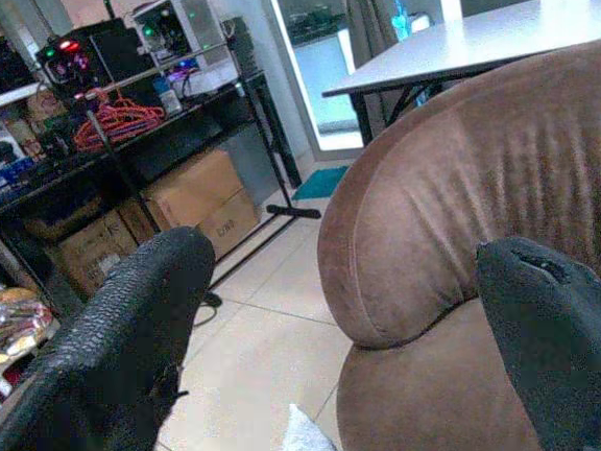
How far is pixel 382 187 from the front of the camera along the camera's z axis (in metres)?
0.722

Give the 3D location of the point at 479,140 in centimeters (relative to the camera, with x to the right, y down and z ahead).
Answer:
(31.1, -14.8, 73.0)

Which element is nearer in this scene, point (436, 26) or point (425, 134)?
point (425, 134)

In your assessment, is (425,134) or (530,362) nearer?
(530,362)

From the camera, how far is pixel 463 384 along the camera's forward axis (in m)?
0.618

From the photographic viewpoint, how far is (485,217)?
0.739 meters

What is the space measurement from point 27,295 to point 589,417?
1.798 m

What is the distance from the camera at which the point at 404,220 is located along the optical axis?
2.351 feet

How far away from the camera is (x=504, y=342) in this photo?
0.089 m

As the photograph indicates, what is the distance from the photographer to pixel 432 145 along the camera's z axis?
2.435ft

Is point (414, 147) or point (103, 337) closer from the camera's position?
point (103, 337)

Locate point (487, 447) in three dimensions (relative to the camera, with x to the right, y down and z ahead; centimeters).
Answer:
(23.5, 27.8, 52.9)

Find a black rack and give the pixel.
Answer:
(158,126)

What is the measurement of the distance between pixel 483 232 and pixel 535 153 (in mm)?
155

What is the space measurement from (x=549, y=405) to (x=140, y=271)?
7.6 cm

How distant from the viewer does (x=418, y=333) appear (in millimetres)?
748

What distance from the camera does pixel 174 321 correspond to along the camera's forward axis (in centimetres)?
7.9

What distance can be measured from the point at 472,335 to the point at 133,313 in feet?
2.388
